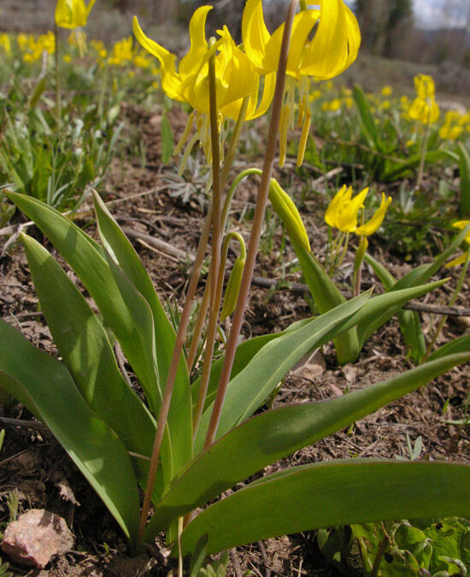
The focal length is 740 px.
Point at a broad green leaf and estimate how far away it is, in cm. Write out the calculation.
Location: (107, 300)
Edge pixels: (22, 195), (173, 472)
Apparent span = √((173 − 22)² + (472 − 195)²) = 315 px
Real span ≈ 16.0 cm
Depth = focal length × real span / apparent span = 740 × 16.0 / 315 = 37.6 cm
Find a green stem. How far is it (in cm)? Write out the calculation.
Location: (172, 373)
Edge pixels: (136, 548), (210, 209)
Apparent span = √((210 − 136)² + (548 − 209)²) = 347 px
Real span ≈ 16.0 cm
Depth = focal length × real span / apparent span = 740 × 16.0 / 347 = 34.1 cm
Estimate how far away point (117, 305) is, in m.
0.38
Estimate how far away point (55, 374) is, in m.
0.37
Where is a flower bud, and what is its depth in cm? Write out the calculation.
Location: (288, 214)
Edge pixels: (271, 179), (308, 251)
Apparent span = √((308 − 271)² + (251 − 179)²) = 81 px
Real span ≈ 4.0 cm
Depth = focal length × real span / apparent span = 740 × 4.0 / 81 = 36.5 cm
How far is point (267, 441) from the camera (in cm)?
32.3
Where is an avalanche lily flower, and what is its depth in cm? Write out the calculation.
Location: (196, 79)
Edge pixels: (135, 18), (244, 119)
Apparent span = √((244 − 135)² + (119 − 18)²) = 149 px
Real span ≈ 6.4 cm
Depth = focal length × real span / apparent span = 740 × 6.4 / 149 = 31.8 cm
